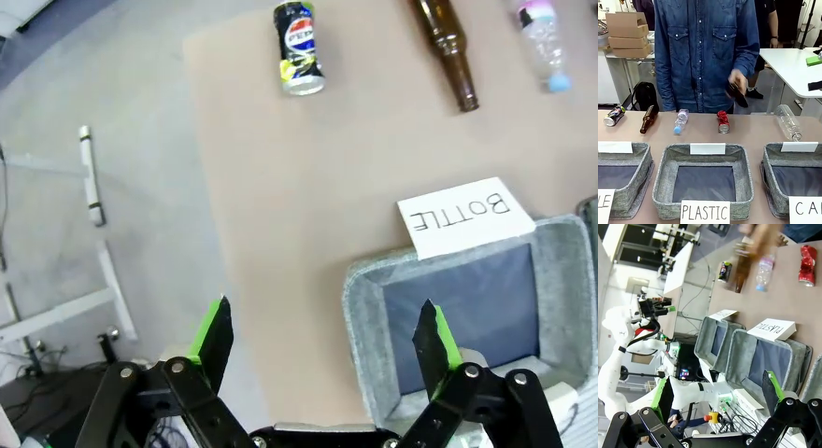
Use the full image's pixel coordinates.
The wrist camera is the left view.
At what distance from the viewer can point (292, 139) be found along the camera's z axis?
40.5 cm

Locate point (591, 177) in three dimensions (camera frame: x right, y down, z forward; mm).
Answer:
(419, -74, 353)

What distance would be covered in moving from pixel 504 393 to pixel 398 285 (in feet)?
1.038

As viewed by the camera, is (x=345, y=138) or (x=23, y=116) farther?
(x=23, y=116)

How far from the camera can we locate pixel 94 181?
1.426 m

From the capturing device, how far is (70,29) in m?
1.414

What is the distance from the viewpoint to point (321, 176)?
405 mm

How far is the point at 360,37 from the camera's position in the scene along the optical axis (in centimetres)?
38.2

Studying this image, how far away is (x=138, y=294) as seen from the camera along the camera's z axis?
1444 millimetres

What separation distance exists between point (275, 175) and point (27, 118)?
2.008 m

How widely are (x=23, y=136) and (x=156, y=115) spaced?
102.5cm

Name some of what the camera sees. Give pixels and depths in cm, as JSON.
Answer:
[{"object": "floor", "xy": [103, 141], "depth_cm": 141.2}]

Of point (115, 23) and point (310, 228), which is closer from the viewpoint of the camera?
point (310, 228)

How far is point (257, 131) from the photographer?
410mm

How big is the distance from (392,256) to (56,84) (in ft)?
6.612

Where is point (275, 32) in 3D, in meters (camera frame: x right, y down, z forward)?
(-0.033, -0.261, 0.397)

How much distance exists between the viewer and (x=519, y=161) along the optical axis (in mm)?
369

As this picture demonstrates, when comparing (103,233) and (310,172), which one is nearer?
(310,172)
